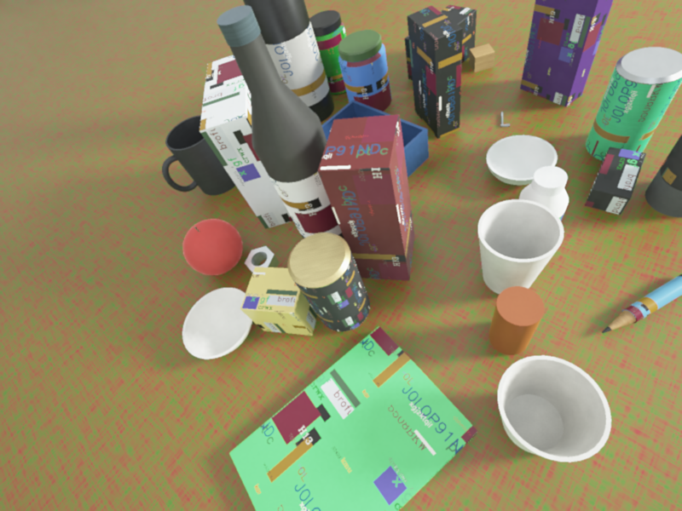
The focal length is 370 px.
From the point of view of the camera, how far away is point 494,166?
1.701ft

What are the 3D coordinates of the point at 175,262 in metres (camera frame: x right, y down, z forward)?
(-0.263, 0.012, 0.580)

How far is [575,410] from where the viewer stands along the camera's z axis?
31.9 centimetres

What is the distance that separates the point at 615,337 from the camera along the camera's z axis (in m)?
0.372

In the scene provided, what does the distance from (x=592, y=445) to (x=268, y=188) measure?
0.440m

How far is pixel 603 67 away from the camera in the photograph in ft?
1.936

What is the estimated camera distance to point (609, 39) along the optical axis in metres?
0.624

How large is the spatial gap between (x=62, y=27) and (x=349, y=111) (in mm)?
1514

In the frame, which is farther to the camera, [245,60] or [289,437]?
[289,437]

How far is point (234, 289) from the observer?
48.6 centimetres

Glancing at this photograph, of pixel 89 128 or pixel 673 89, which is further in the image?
pixel 89 128

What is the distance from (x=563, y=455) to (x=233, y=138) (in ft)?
1.466

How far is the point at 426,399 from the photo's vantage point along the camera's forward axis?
36.8 cm

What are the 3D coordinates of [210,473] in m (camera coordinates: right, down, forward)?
(-0.141, 0.235, 0.394)

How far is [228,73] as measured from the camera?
480mm

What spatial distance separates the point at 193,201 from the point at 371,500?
1.768 ft

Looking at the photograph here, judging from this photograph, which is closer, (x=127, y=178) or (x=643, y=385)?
(x=643, y=385)
